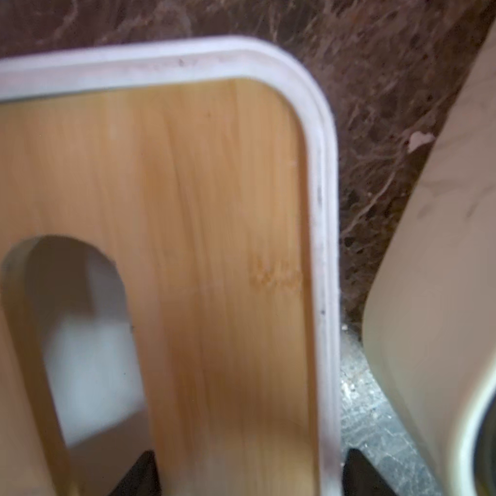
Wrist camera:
Query: Please say distance from gripper finger tip until the blurred bamboo-lidded box located at (195, 201). Give it in inches.
Result: The blurred bamboo-lidded box located at (195, 201) lies roughly 2.9 inches from the fingertips.
